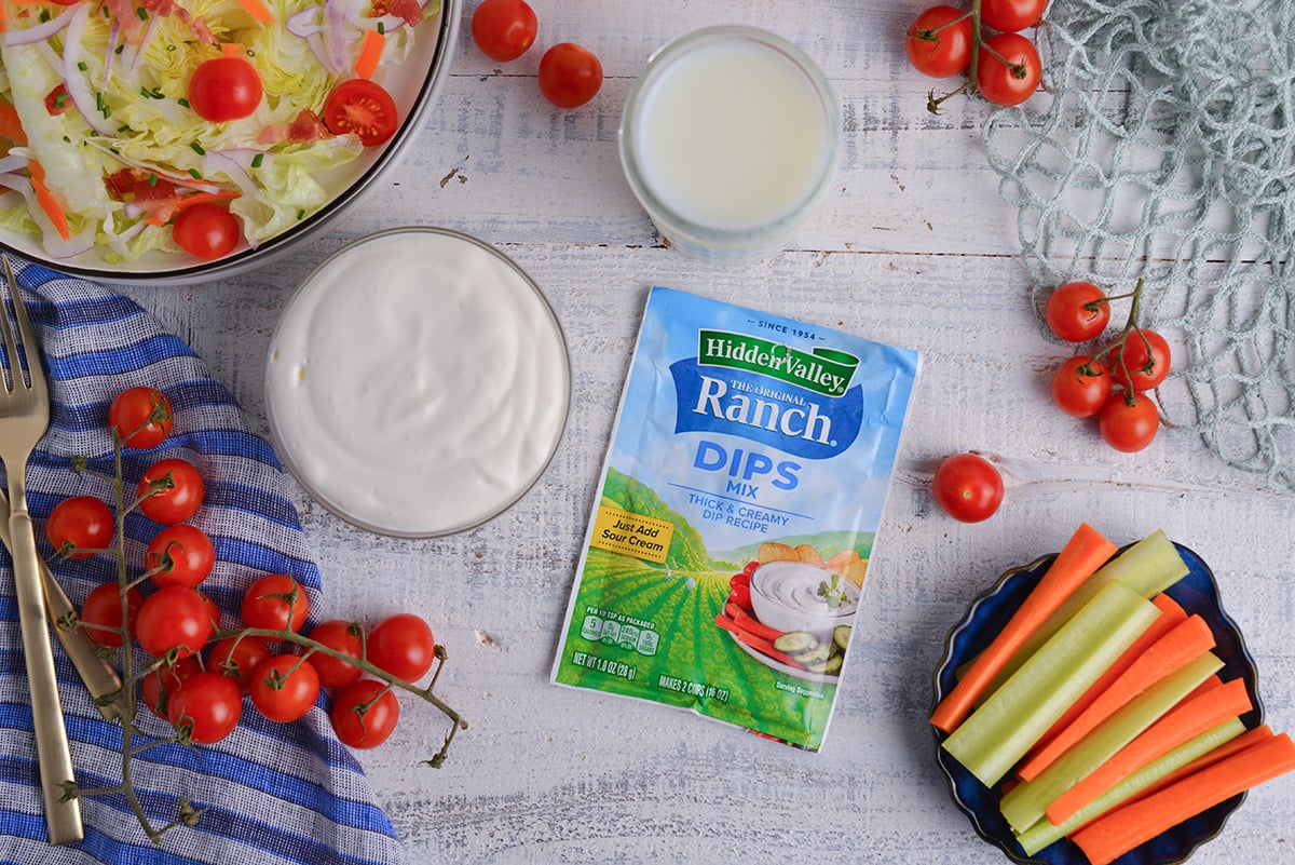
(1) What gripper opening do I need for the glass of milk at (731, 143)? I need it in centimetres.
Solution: About 7.4 cm.
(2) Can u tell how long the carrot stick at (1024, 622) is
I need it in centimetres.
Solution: I'd put the carrot stick at (1024, 622) at 8.6 cm.
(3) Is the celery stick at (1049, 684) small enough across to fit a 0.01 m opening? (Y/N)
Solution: N.
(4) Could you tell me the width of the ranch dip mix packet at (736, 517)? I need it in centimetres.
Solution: roughly 10.0 cm
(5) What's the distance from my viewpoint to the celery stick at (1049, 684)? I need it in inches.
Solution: It's 18.5 in away.
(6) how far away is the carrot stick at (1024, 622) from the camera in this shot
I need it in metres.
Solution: 0.474 m.
